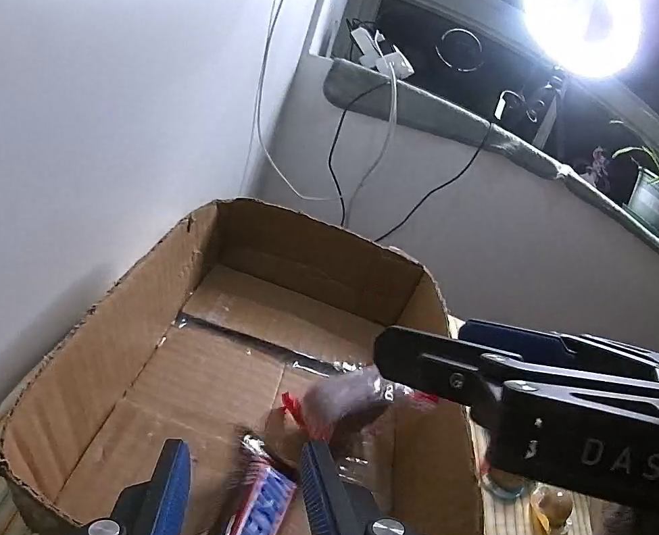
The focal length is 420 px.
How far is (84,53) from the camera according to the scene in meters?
0.153

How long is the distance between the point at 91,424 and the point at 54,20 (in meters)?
0.181

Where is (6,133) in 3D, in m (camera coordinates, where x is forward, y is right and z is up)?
(0.123, -0.121, 0.061)

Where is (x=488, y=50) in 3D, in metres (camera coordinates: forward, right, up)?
(1.450, 0.678, 0.899)

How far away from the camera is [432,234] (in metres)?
0.715

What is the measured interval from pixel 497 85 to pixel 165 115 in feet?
5.500

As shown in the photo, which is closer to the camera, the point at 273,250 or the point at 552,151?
the point at 273,250

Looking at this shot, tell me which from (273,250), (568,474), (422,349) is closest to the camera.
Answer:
(568,474)

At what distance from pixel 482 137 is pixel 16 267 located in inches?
25.98

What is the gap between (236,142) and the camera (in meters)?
0.463

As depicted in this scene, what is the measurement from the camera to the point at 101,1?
0.146 metres

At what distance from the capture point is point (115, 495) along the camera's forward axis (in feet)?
0.453

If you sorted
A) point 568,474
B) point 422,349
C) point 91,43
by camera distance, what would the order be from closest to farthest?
point 568,474 → point 422,349 → point 91,43

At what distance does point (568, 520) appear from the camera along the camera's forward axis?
8.91 inches

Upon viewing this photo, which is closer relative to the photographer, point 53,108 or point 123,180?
point 53,108

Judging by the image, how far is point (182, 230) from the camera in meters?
0.246

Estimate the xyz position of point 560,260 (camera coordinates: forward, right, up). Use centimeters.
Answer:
(69.9, 43.7, 3.3)

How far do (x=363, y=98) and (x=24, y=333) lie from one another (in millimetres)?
585

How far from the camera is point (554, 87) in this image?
2.301 ft

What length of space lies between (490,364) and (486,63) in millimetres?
1778

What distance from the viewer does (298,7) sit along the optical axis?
488 millimetres

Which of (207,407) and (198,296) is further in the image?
(198,296)

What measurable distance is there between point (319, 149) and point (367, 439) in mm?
538
